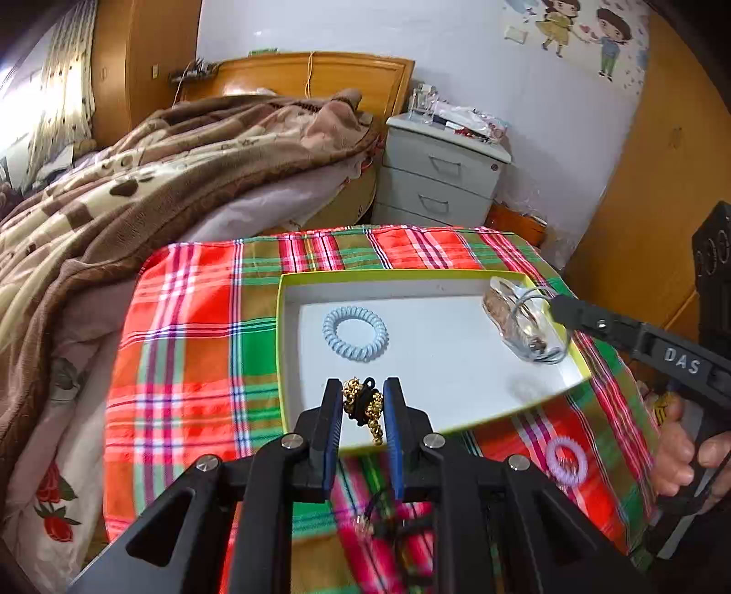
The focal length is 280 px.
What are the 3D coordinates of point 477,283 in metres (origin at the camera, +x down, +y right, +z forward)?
(-0.033, 0.128, 0.291)

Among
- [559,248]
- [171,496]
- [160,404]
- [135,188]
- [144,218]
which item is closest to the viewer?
[171,496]

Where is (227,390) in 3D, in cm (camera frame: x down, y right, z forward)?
(5.7, -9.9, 18.7)

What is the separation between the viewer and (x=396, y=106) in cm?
94.1

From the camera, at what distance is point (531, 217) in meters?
1.02

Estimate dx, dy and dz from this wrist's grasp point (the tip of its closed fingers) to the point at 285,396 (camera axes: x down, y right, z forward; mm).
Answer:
(19, -50, 45)

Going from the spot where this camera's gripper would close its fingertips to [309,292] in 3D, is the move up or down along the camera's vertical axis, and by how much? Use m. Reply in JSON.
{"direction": "up", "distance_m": 0.054}

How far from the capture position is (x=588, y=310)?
127mm

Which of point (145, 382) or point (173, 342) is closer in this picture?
point (145, 382)

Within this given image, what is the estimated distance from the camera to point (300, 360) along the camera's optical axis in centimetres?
21.4

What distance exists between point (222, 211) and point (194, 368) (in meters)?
0.32

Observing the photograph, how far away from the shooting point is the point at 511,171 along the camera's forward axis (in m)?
0.93

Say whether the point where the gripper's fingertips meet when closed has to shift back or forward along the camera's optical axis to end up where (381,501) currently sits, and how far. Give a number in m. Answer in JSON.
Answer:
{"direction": "forward", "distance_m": 0.021}

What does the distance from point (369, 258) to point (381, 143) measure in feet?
2.35

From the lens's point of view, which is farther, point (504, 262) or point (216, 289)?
point (504, 262)

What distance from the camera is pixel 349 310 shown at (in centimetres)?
24.9

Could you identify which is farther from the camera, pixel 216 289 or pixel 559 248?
pixel 559 248

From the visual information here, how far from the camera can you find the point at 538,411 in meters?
0.21

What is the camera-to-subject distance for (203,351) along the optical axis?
20.3 centimetres

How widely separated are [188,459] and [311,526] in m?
0.09

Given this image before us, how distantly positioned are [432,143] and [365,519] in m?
0.90

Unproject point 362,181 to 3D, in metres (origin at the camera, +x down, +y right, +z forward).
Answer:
(-0.416, 0.003, 0.814)

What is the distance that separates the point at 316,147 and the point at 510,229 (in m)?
0.85

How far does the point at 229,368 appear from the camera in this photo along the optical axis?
199 mm

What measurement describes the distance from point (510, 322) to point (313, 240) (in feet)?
0.78

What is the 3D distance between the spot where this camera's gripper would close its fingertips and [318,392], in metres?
0.08

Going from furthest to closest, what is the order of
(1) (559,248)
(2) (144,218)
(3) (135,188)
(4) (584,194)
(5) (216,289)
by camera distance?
(1) (559,248), (4) (584,194), (3) (135,188), (2) (144,218), (5) (216,289)
